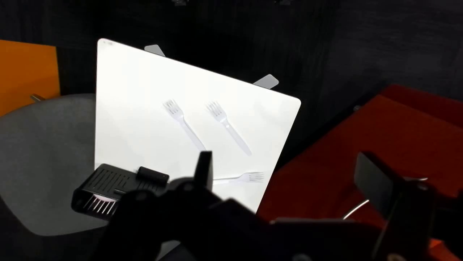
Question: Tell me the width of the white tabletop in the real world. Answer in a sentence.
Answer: It measures about 10.5 inches.

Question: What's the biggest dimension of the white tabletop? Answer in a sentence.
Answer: I make the white tabletop about 17.1 inches.

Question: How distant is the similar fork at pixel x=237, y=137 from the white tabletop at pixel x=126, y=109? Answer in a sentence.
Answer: They're about 10.1 inches apart.

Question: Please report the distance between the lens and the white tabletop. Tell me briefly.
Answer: Approximately 23.2 inches.

